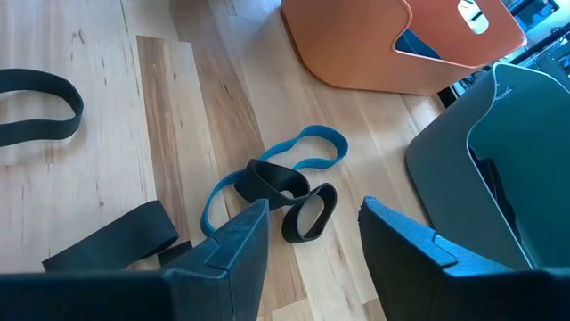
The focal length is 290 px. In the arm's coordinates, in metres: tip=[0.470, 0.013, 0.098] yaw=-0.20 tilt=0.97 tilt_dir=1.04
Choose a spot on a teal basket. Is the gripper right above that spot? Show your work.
Teal basket: at (508, 119)
Going straight down, the gripper lands at: (238, 262)
Error right in the picture ≈ 0.304 m
Error up in the picture ≈ 0.185 m
Picture right, in the arm's axes = (cos(yaw), sin(yaw)) = (cos(-0.20), sin(-0.20)) = (0.980, -0.199)
Picture up, in the arm's axes = (-sin(yaw), cos(yaw)) = (0.199, 0.980)
Move = error right × picture right + error up × picture up = 0.304 × (0.980, -0.199) + 0.185 × (0.199, 0.980) = (0.335, 0.121) m
Target = tip + move = (0.470, 0.013) + (0.335, 0.121) = (0.805, 0.134) m
Distance to move = √(0.335² + 0.121²) = 0.356 m
Lined up (within 0.02 m)? 0.356 ≥ 0.02, so no
